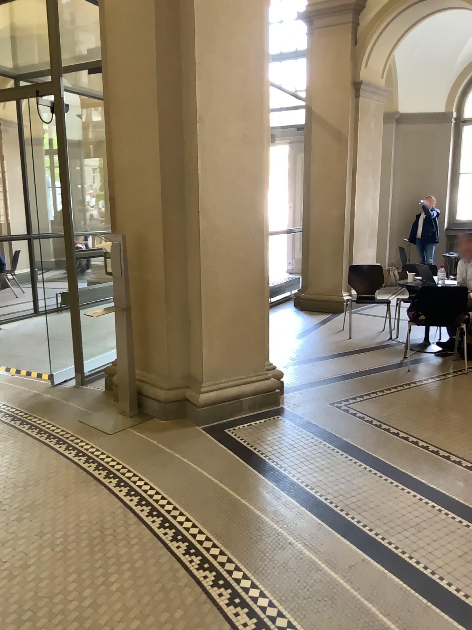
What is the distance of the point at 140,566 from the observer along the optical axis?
7.44 ft

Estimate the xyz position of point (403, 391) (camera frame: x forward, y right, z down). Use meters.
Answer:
(4.37, 1.39, 0.65)

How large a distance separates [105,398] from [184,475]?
1479mm

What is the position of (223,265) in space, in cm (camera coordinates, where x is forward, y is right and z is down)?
(372, -9, -34)

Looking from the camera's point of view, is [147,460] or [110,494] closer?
[110,494]

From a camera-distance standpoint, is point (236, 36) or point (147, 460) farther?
point (236, 36)

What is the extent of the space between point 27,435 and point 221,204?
2.07m

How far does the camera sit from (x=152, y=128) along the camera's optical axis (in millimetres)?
3629

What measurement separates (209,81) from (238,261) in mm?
1209

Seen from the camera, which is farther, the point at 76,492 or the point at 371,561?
the point at 76,492

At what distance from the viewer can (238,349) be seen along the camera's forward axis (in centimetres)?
392

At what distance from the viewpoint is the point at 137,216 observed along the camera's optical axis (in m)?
3.82

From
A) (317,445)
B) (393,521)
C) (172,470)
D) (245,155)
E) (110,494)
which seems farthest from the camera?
(245,155)

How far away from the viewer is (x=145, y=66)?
11.7 feet

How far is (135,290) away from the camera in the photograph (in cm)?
395

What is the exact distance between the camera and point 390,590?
2.12m

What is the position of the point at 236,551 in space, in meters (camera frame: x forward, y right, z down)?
(2.36, 0.00, 1.07)

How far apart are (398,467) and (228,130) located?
7.96 feet

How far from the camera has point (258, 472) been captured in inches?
120

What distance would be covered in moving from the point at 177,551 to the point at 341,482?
3.42 feet

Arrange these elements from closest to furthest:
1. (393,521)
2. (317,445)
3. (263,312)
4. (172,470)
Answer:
(393,521) < (172,470) < (317,445) < (263,312)

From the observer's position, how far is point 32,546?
7.88 ft

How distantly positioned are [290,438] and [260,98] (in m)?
2.33
